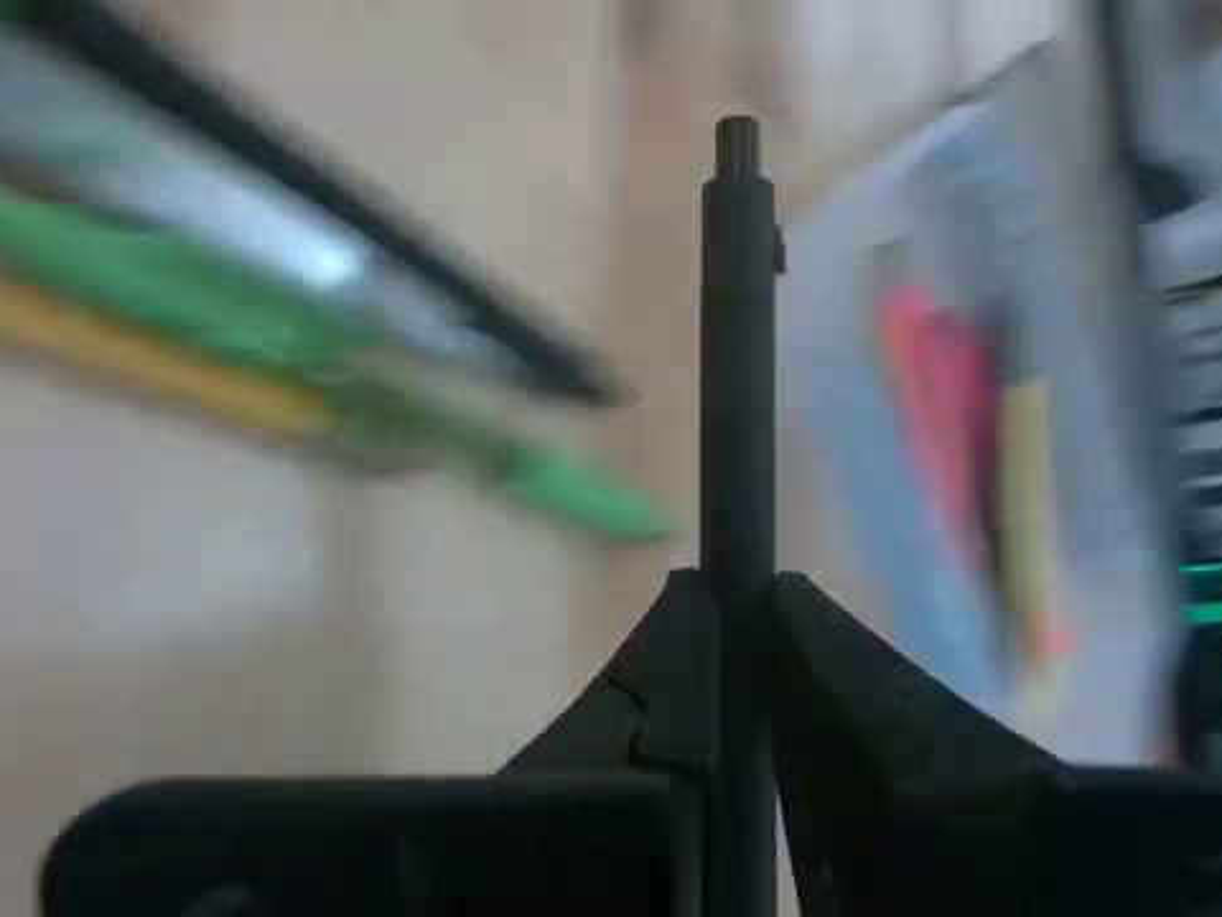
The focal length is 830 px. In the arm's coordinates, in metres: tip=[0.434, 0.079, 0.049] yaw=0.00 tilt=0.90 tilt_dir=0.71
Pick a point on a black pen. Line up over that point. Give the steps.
Black pen: pixel (731, 357)
Going straight down, the gripper lands at: (472, 607)
Offset right in the image: about -0.004 m
Offset up in the image: about 0.032 m
Image right, in the arm's axes = (cos(yaw), sin(yaw)) = (cos(0.00), sin(0.00)) = (1.000, 0.000)
Image up, in the arm's axes = (-sin(yaw), cos(yaw)) = (0.000, 1.000)
Move = offset right * image right + offset up * image up = -0.004 * (1.000, 0.000) + 0.032 * (0.000, 1.000) = (-0.004, 0.032) m
New position = tip + move = (0.434, 0.079) + (-0.004, 0.032) = (0.430, 0.111) m
Length of the move = sqrt((-0.004)^2 + 0.032^2) = 0.032 m
Lined up to begin with (within 0.02 m)? 0.032 >= 0.02, so no
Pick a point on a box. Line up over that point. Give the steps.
Box: pixel (983, 436)
Going straight down, the gripper lands at: (472, 607)
Offset right in the image: about 0.188 m
Offset up in the image: about 0.059 m
Image right, in the arm's axes = (cos(yaw), sin(yaw)) = (cos(0.00), sin(0.00)) = (1.000, 0.000)
Image up, in the arm's axes = (-sin(yaw), cos(yaw)) = (0.000, 1.000)
Move = offset right * image right + offset up * image up = 0.188 * (1.000, 0.000) + 0.059 * (0.000, 1.000) = (0.188, 0.059) m
New position = tip + move = (0.434, 0.079) + (0.188, 0.059) = (0.622, 0.138) m
Length of the move = sqrt(0.188^2 + 0.059^2) = 0.197 m
Lined up to begin with (within 0.02 m)? 0.197 >= 0.02, so no
